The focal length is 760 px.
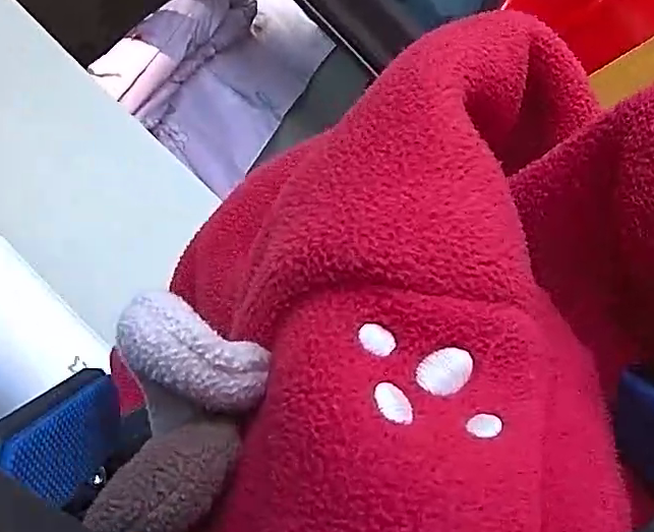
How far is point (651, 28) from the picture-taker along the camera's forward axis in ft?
3.170

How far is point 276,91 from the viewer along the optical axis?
214.4 centimetres

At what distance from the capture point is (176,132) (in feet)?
6.125

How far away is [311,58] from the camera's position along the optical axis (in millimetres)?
2286

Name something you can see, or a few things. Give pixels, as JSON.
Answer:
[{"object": "garment", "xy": [457, 280]}, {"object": "pinkish knitted nub", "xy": [186, 346]}]

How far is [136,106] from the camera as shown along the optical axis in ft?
5.693

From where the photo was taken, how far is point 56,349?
50.8 cm

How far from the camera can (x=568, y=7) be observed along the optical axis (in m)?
1.180

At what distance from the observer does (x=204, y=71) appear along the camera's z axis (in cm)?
197.6

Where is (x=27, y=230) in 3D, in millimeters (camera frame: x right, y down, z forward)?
(-331, -35, 796)

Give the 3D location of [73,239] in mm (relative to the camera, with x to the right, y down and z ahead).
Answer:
(-288, -27, 832)
